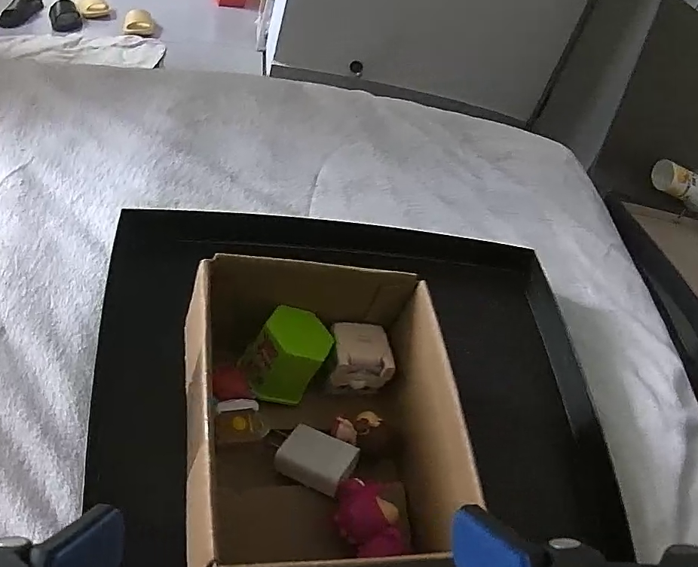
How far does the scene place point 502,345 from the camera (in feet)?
1.711

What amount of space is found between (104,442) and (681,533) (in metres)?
0.510

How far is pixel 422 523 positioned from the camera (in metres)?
0.344

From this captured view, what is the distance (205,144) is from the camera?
0.632 metres

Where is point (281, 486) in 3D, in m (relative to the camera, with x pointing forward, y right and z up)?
(0.355, -0.044, -0.135)

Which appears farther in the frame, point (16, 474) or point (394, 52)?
point (394, 52)

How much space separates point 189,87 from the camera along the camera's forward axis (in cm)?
71.3

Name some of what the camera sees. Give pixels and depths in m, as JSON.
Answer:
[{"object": "tipped cup", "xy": [690, 181], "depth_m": 0.915}, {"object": "open cardboard box", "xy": [437, 395], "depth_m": 0.357}, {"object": "grey-white block", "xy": [316, 459], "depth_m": 0.354}, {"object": "black tray", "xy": [561, 403], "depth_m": 0.495}, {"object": "white cube toy", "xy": [362, 358], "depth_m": 0.396}, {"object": "small jar", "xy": [239, 422], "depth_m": 0.355}]

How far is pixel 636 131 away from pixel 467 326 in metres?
0.669

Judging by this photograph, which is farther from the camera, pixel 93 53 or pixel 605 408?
pixel 93 53

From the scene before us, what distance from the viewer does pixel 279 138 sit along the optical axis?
0.678m

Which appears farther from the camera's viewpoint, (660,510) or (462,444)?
(660,510)

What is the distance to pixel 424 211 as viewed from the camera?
25.55 inches

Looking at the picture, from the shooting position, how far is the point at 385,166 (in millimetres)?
694

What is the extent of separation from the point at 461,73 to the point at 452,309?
4.924 ft

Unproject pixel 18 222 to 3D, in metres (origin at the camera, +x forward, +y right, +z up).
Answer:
(0.481, -0.319, 0.071)

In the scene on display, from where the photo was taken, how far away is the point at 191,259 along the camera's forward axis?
19.00 inches

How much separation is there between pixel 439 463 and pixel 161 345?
225 mm
